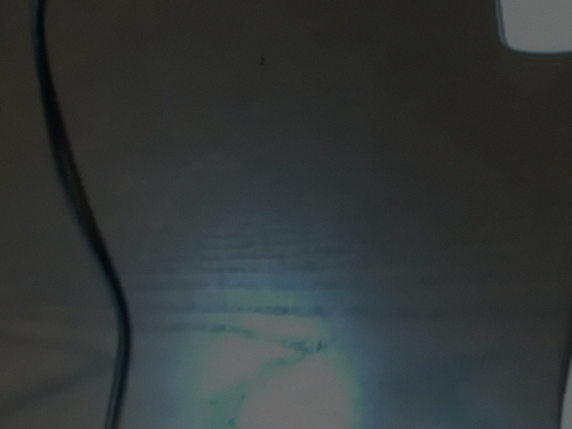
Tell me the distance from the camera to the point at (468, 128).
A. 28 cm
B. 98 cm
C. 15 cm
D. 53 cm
A. 28 cm
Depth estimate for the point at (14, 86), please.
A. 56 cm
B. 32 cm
B. 32 cm
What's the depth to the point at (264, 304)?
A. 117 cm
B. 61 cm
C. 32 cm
C. 32 cm
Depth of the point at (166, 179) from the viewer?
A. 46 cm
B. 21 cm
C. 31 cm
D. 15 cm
C. 31 cm
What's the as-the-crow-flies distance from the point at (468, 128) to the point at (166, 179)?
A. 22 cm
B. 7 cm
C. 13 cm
C. 13 cm
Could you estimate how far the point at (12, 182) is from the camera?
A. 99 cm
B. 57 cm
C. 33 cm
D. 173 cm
C. 33 cm
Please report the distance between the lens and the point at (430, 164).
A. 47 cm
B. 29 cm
B. 29 cm
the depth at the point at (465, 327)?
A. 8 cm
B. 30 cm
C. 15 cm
B. 30 cm
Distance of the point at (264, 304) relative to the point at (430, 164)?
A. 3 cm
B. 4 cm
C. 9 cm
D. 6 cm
C. 9 cm
